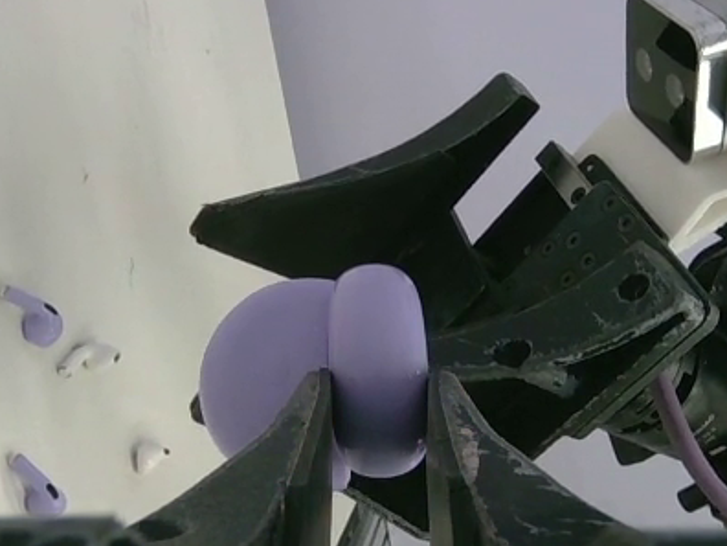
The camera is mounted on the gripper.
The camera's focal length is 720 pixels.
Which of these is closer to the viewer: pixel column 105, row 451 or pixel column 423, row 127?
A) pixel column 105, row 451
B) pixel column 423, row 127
A
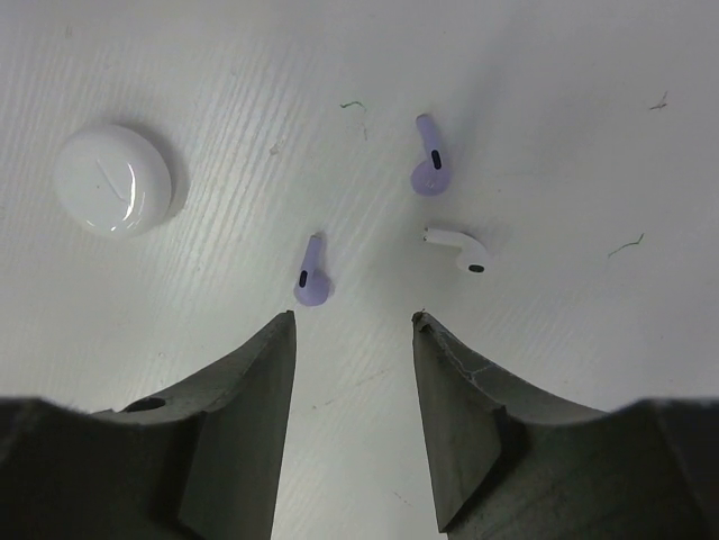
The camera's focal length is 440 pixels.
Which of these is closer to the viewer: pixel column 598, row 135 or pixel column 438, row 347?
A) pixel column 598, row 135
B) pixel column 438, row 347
B
